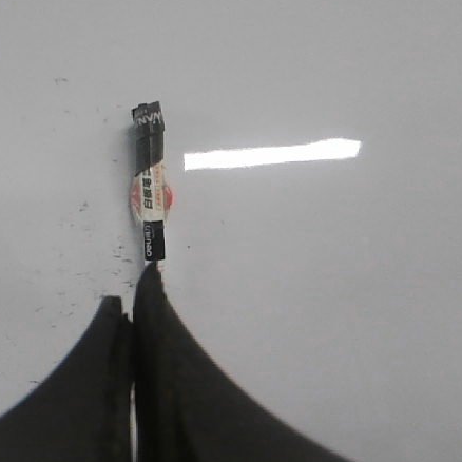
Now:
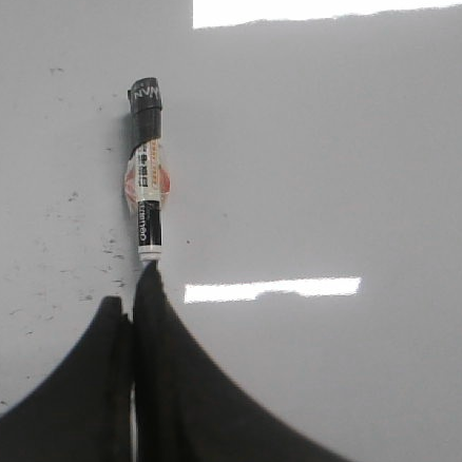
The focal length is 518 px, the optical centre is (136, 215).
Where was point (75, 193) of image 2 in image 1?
[85, 204]
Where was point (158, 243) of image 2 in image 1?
[162, 257]
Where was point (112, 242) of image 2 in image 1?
[121, 247]
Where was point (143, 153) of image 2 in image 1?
[148, 177]
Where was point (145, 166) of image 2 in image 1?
[149, 189]
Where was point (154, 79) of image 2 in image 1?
[157, 103]
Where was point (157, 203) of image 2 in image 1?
[161, 222]
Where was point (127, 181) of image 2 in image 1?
[132, 193]
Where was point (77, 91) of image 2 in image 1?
[82, 102]
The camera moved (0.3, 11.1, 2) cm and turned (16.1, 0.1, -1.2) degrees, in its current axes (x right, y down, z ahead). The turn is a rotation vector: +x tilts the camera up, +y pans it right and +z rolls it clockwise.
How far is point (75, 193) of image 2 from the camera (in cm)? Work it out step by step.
In image 1: (85, 204)
Lens distortion: small
Without the rotation = (85, 204) rotated by (-16.1, -0.1, 1.2) degrees = (81, 352)
Parallax in y = 352 - 193 = 159 px
Pixels from centre = 352 - 215 = 137 px
Depth = (focal length × move down - pixels from centre × move ahead) / parallax = (518 × 11.1 - 137 × 2) / 159 = (5749.8 - 274) / 159 = 5475.8 / 159 = 34.4 cm
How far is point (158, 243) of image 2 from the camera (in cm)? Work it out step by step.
In image 1: (162, 257)
Lens distortion: small
Without the rotation = (162, 257) rotated by (-16.1, -0.1, 1.2) degrees = (160, 412)
Parallax in y = 412 - 243 = 169 px
Pixels from centre = 412 - 215 = 197 px
Depth = (focal length × move down - pixels from centre × move ahead) / parallax = (518 × 11.1 - 197 × 2) / 169 = (5749.8 - 394) / 169 = 5355.8 / 169 = 31.7 cm
